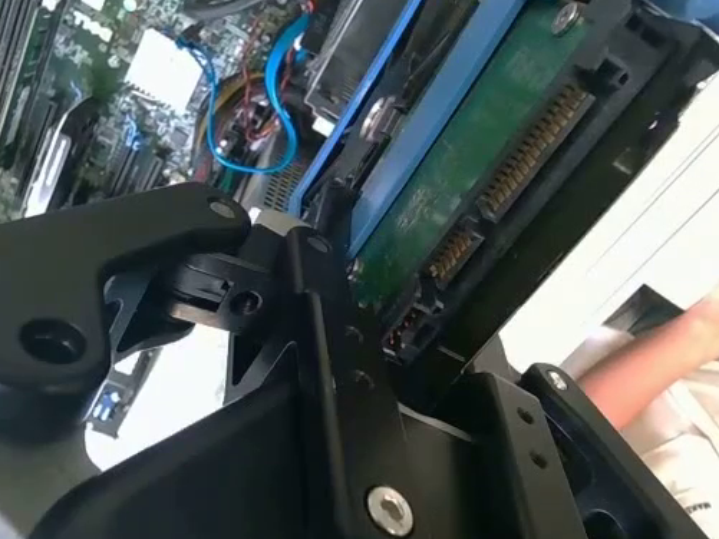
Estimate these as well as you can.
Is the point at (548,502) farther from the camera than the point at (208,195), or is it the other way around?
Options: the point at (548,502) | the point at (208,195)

the point at (208,195)

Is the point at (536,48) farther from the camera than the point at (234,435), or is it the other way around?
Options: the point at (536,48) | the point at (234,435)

the point at (536,48)

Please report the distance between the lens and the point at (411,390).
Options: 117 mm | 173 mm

117 mm

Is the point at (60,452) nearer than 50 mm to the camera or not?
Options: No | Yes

No

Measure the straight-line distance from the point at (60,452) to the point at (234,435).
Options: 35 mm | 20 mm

20 mm

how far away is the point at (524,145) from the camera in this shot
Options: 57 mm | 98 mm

98 mm

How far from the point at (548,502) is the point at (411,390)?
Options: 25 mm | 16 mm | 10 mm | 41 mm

41 mm

